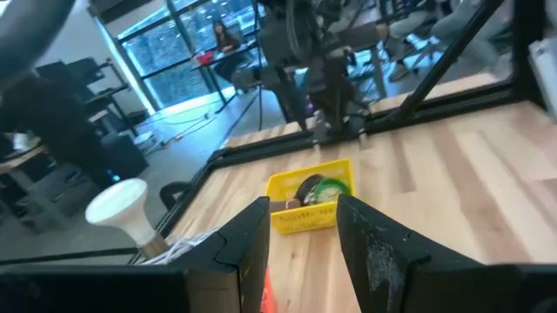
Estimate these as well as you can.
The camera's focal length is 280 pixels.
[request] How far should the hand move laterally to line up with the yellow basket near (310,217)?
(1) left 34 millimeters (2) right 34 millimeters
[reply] 2
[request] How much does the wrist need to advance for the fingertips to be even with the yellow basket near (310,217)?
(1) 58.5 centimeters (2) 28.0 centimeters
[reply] 2
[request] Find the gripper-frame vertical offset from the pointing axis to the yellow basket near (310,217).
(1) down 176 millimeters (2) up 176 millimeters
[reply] 1
